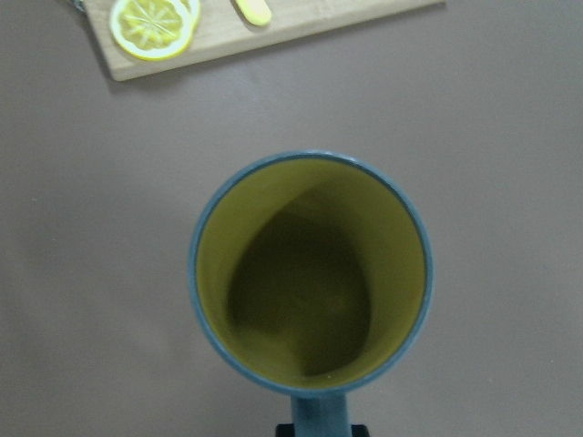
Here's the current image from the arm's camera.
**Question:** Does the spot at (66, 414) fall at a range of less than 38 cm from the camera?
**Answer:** Yes.

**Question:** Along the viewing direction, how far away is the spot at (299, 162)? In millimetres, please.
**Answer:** 144

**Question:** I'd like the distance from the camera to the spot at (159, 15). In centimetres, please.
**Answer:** 32.5

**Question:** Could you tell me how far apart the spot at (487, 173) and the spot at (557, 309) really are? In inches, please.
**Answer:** 5.2

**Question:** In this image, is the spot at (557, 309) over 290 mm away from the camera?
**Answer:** Yes.

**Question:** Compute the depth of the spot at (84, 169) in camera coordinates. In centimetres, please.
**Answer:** 31.0

